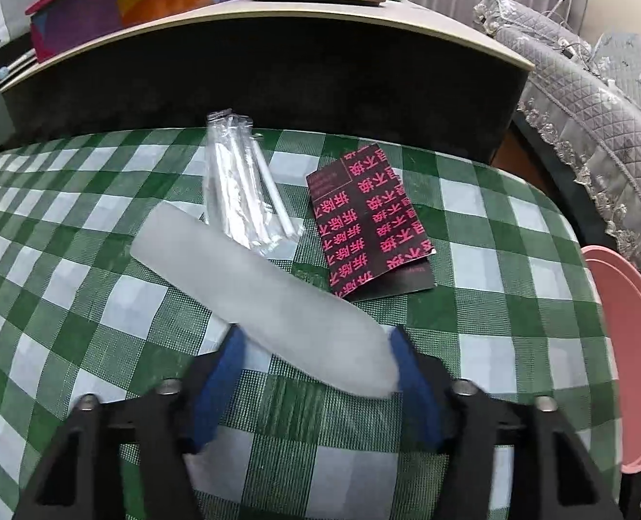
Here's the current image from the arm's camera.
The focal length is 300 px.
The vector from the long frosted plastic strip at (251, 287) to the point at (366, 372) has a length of 6.2 centimetres.
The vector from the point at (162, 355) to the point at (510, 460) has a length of 16.5 centimetres.
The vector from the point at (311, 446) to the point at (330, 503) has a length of 2.6 centimetres.
